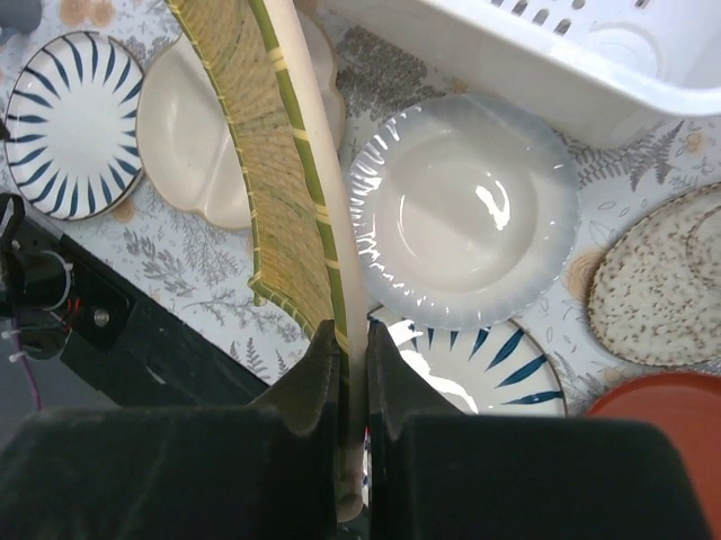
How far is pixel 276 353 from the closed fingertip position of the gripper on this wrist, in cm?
28.9

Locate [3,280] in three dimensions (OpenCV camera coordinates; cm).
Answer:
(-32.5, 0.5, 39.9)

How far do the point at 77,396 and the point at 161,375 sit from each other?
12.0 cm

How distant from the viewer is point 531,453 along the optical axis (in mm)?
32

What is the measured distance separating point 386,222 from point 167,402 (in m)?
0.296

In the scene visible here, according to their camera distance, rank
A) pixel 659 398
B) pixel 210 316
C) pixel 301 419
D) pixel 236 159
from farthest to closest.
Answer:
pixel 210 316 > pixel 236 159 > pixel 659 398 > pixel 301 419

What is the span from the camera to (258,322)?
42.7 centimetres

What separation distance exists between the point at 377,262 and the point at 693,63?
0.263m

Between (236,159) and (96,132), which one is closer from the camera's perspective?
(236,159)

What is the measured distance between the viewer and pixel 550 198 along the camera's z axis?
32.6 centimetres

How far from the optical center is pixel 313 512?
0.061 metres

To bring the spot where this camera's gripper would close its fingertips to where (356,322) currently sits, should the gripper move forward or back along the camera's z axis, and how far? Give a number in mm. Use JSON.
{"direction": "back", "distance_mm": 37}

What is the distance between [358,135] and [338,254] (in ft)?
1.040

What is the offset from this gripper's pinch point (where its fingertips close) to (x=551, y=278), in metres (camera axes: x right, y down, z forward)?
(0.140, -0.017, 0.172)

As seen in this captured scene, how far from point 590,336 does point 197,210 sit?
13.92 inches

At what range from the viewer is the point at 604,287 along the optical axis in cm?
33.7

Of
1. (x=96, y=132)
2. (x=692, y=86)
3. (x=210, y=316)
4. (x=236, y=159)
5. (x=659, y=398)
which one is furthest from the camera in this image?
(x=96, y=132)

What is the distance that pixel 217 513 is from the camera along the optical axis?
0.097 feet

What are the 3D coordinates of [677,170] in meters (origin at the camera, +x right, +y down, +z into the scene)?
(0.240, -0.079, 0.331)

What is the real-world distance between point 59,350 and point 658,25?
0.643 meters

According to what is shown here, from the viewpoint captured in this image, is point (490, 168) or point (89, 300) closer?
point (490, 168)

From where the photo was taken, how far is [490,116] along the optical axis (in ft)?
1.099

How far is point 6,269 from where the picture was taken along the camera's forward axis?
412mm

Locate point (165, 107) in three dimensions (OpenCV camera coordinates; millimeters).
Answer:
(-190, -162, 425)

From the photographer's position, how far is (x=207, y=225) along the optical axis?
0.443 meters

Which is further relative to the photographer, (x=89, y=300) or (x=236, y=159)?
(x=89, y=300)

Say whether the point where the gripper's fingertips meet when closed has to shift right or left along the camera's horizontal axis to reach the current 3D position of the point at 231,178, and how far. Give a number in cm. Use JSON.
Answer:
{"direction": "left", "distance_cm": 11.7}
